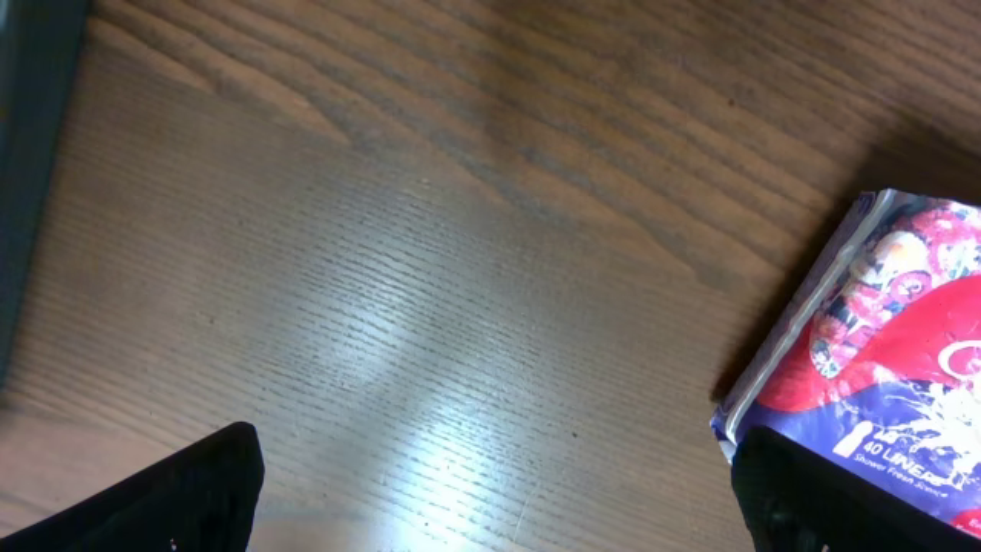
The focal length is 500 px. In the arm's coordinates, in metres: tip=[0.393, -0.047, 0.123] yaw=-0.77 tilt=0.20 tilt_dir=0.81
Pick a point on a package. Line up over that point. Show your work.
Package: at (860, 382)
Going straight down, the gripper lands at: (492, 276)
Gap right in the picture ≈ 0.132 m
Gap up in the picture ≈ -0.024 m
Picture right, in the arm's axes = (cos(yaw), sin(yaw)) = (cos(-0.77), sin(-0.77)) = (0.718, -0.696)
Picture up, in the arm's axes = (-sin(yaw), cos(yaw)) = (0.696, 0.718)
Move = gap right × picture right + gap up × picture up = 0.132 × (0.718, -0.696) + (-0.024) × (0.696, 0.718) = (0.078, -0.109) m
New position = tip + move = (0.393, -0.047) + (0.078, -0.109) = (0.471, -0.156) m
Length of the move = √(0.078² + (-0.109)²) = 0.134 m
Already lined up (within 0.02 m)? 0.134 ≥ 0.02, so no
